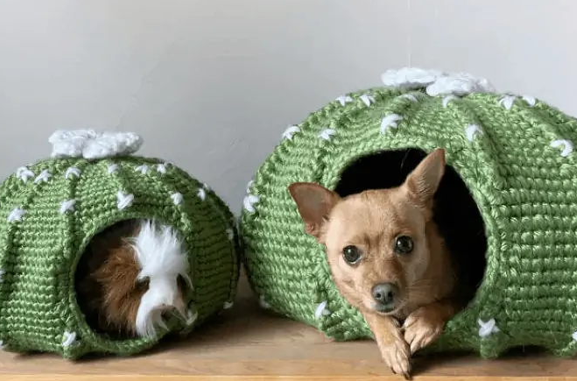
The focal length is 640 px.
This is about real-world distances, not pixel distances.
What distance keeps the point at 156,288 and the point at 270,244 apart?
16cm

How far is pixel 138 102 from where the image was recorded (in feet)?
3.88

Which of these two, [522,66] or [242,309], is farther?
[522,66]

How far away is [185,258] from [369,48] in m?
0.58

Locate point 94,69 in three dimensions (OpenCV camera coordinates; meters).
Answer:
(-0.35, -0.22, 1.17)

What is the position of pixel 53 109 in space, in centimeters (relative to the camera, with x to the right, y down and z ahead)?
(-43, -15, 118)

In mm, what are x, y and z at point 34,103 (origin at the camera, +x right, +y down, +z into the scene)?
(-468, -160, 1182)

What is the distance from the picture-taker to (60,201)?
779 millimetres

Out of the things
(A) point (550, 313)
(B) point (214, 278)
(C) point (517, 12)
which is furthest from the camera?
(C) point (517, 12)

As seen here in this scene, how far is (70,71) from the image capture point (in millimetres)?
1172

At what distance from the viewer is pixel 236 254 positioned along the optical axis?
35.5 inches

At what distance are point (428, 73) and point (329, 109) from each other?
0.16 metres

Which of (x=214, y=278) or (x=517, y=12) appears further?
(x=517, y=12)

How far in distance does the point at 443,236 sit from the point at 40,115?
2.57 ft

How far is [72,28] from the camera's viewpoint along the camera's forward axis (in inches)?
45.5

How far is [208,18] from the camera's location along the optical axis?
1.16m

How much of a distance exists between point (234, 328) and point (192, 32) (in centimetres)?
56

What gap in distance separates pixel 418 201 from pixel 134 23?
69 centimetres

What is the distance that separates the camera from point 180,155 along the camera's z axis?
3.96 ft

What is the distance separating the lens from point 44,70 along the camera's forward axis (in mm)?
1171

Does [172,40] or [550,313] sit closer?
[550,313]

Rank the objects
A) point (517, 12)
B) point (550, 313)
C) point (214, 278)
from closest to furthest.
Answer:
point (550, 313) < point (214, 278) < point (517, 12)

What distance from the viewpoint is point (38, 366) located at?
78cm
